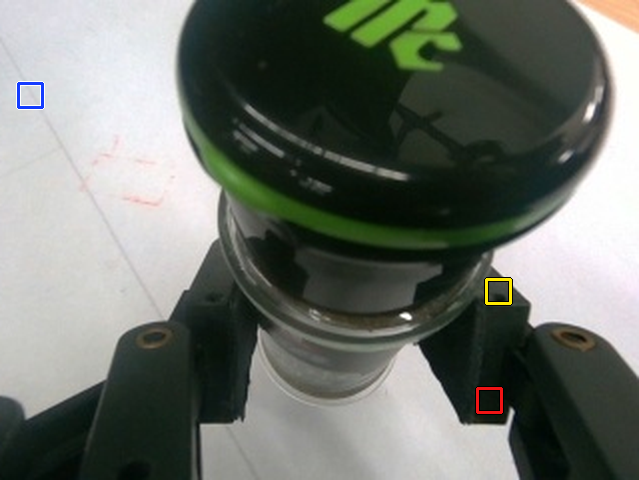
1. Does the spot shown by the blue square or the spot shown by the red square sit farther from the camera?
spot shown by the blue square
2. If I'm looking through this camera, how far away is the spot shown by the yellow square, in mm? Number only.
80
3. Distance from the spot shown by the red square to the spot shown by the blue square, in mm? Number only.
270
